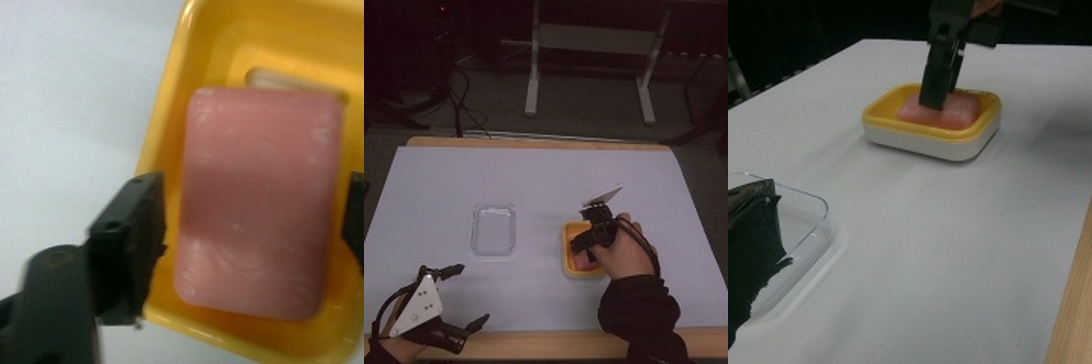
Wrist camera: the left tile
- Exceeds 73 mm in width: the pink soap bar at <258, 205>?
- no
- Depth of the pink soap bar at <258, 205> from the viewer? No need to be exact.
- It's 90 mm away.
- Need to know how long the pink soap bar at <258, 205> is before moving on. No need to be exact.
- around 63 mm
